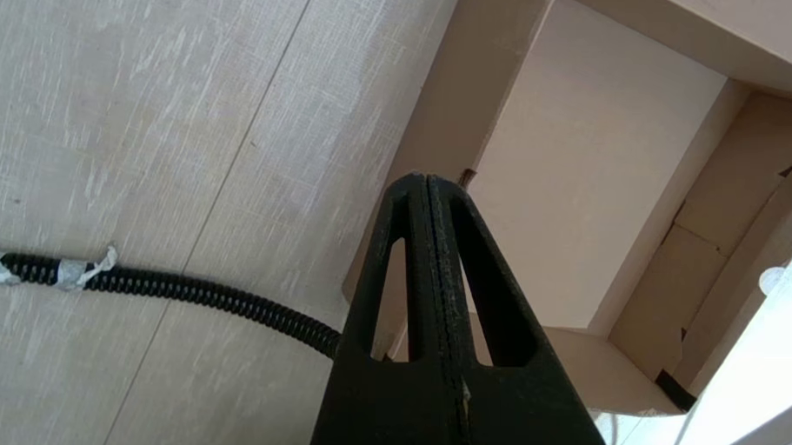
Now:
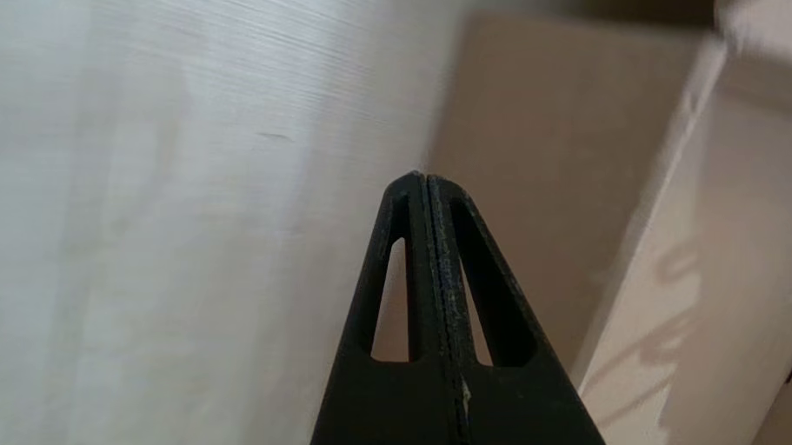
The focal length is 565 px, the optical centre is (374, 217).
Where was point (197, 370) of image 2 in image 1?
[356, 142]
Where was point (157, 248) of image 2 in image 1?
[359, 60]
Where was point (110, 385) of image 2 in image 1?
[311, 134]
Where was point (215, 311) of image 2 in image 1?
[375, 108]
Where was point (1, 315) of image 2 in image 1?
[275, 72]
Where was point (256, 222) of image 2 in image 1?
[411, 62]
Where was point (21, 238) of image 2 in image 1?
[299, 32]
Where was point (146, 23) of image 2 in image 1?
out of view
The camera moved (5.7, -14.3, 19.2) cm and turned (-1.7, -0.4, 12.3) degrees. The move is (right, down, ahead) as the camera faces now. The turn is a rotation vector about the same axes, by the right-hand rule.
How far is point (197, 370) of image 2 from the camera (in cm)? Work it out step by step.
In image 1: (356, 142)
Lens distortion: small
Corrected for the turn = (356, 142) rotated by (1.7, 0.4, -12.3) degrees = (342, 130)
Shift in y = 130 - 370 = -240 px
Pixels from centre = 130 - 217 = -87 px
Depth = (focal length * move down - pixels from centre * move ahead) / shift = (565 * (-14.3) - (-87) * 19.2) / (-240) = (-8079.5 - (-1670.4)) / (-240) = -6409.1 / (-240) = 26.7 cm
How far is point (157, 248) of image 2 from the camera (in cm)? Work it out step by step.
In image 1: (359, 60)
Lens distortion: small
Corrected for the turn = (359, 60) rotated by (1.7, 0.4, -12.3) degrees = (328, 48)
Shift in y = 48 - 248 = -200 px
Pixels from centre = 48 - 217 = -169 px
Depth = (focal length * move down - pixels from centre * move ahead) / shift = (565 * (-14.3) - (-169) * 19.2) / (-200) = (-8079.5 - (-3244.8)) / (-200) = -4834.7 / (-200) = 24.2 cm
